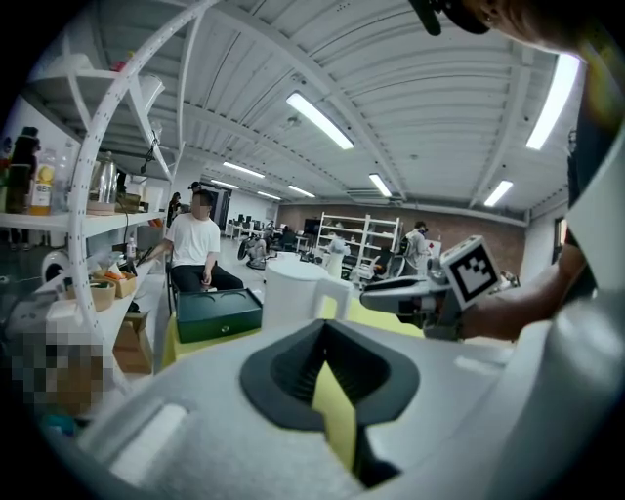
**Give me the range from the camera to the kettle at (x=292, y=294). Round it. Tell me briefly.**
The kettle at (x=292, y=294) has a depth from the camera of 26 centimetres.

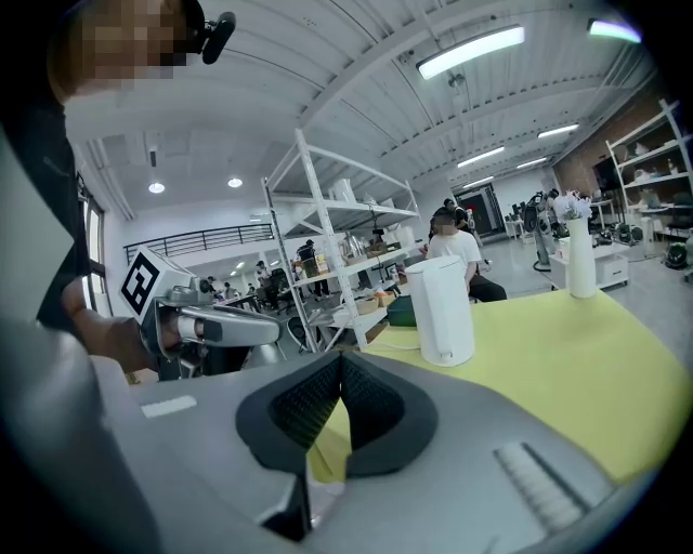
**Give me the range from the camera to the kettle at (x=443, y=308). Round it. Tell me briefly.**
The kettle at (x=443, y=308) has a depth from the camera of 27 centimetres.

